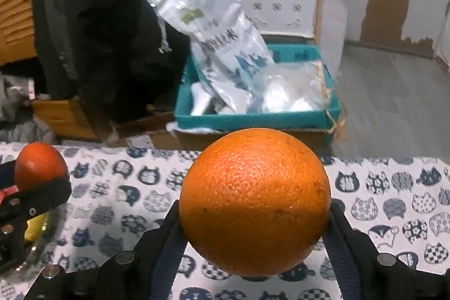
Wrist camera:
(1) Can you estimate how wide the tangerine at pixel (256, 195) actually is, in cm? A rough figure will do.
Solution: Around 6 centimetres.
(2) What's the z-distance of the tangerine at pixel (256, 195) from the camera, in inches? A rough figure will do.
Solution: Around 3 inches.
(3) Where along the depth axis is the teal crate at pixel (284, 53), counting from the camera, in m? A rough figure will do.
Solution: Around 0.70 metres.
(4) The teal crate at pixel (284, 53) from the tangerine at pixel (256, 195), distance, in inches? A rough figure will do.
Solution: Around 26 inches.
